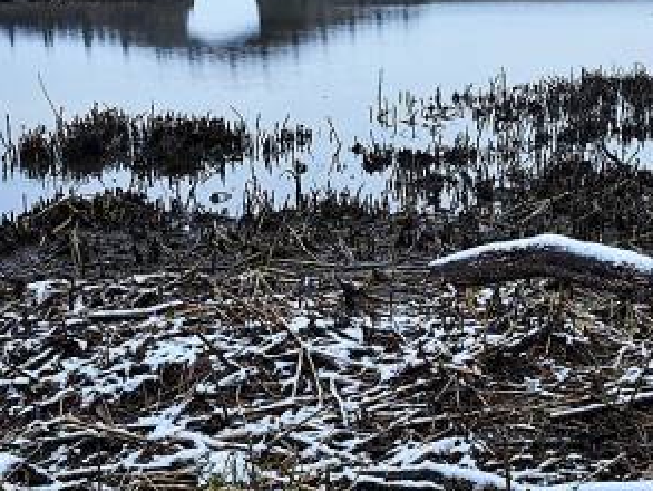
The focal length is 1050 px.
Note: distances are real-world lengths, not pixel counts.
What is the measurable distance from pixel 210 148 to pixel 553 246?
9112 mm

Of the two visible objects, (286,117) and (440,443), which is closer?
(440,443)

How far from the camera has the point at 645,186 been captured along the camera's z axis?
1003 cm

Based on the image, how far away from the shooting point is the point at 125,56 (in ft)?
86.0

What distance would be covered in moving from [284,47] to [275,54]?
1.84 meters

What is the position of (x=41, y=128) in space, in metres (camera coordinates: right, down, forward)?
(-3.57, -1.50, 13.81)

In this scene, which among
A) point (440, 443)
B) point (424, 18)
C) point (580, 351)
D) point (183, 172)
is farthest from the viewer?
point (424, 18)

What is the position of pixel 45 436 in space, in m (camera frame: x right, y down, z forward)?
(-1.20, 0.82, 4.83)

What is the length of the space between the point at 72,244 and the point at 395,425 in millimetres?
4066

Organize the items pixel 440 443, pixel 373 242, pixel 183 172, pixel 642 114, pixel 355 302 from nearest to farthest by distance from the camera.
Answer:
pixel 440 443 → pixel 355 302 → pixel 373 242 → pixel 183 172 → pixel 642 114

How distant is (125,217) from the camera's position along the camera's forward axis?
930 centimetres

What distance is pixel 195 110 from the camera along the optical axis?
16744mm

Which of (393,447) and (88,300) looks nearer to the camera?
(393,447)

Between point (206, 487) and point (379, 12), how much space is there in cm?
3899

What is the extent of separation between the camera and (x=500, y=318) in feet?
18.8

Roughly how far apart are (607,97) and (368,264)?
380 inches

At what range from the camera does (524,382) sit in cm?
495

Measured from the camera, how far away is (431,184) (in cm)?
1073

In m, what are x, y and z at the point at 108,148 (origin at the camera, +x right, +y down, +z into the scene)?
(-2.64, -1.20, 13.24)

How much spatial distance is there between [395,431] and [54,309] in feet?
8.85

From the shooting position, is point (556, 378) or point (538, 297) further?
point (538, 297)

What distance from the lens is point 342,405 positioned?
4.78 meters

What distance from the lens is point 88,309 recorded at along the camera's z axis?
6.42 meters
